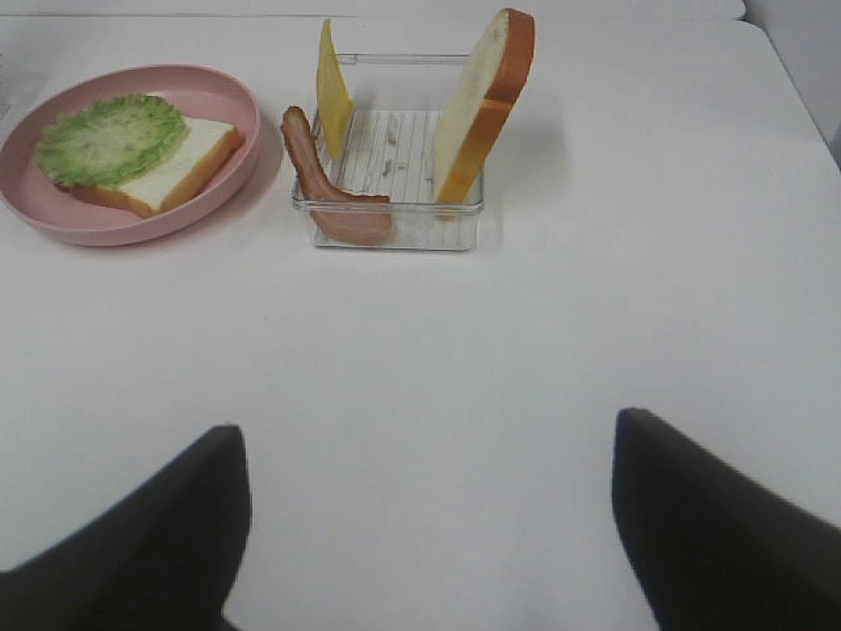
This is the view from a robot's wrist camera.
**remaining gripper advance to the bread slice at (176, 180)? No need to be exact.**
Approximately 40 cm.

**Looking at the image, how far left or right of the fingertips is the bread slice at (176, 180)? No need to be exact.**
18 cm left.

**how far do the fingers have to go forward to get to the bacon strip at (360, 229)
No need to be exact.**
Approximately 35 cm.

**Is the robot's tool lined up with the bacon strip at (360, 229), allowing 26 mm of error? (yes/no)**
No.

